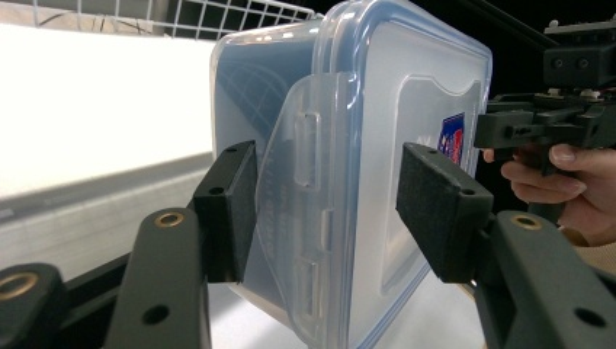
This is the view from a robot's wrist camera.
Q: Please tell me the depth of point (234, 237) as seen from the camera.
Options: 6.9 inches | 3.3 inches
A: 3.3 inches
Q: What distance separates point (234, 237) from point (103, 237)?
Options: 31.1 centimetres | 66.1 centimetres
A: 31.1 centimetres
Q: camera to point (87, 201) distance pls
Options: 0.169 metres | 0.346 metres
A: 0.346 metres
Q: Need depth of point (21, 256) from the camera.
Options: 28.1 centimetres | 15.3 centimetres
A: 28.1 centimetres
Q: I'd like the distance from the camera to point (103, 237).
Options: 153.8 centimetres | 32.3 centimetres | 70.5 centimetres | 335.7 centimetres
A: 32.3 centimetres
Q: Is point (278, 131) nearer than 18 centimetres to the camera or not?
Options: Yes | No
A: Yes
